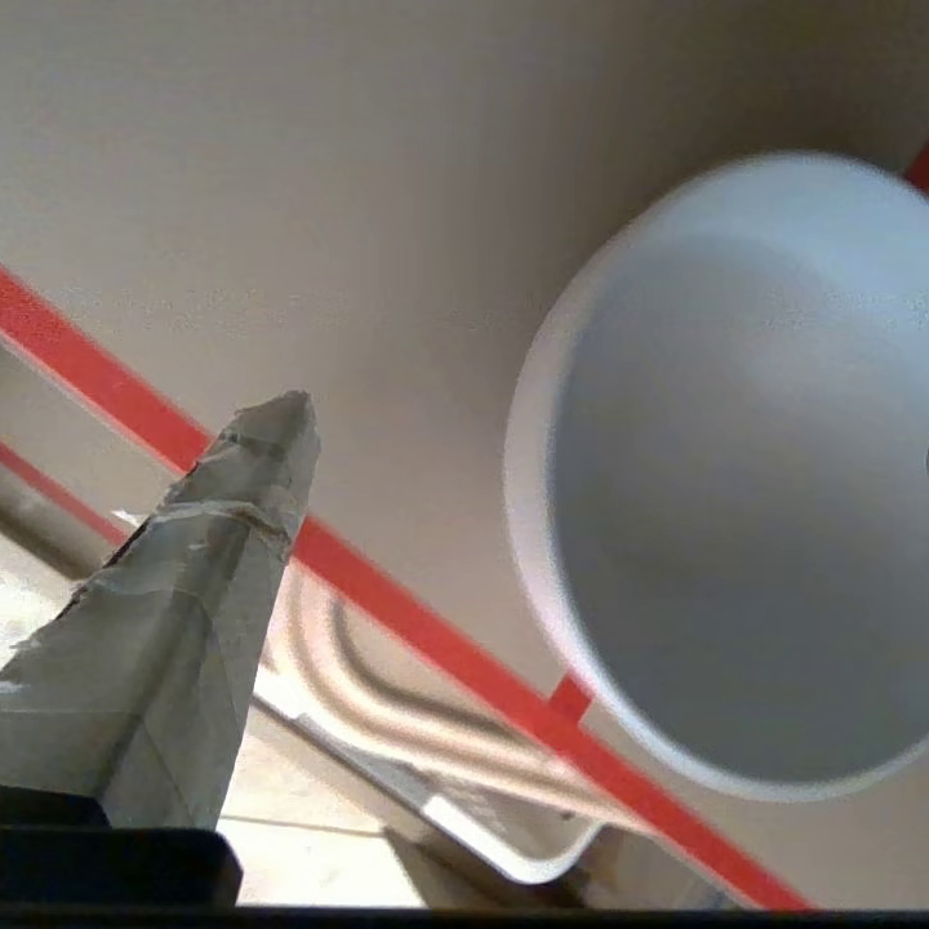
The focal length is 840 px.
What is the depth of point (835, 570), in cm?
18.2
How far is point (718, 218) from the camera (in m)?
0.158
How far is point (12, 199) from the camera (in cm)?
14.9
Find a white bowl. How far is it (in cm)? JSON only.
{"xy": [765, 339], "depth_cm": 18.7}
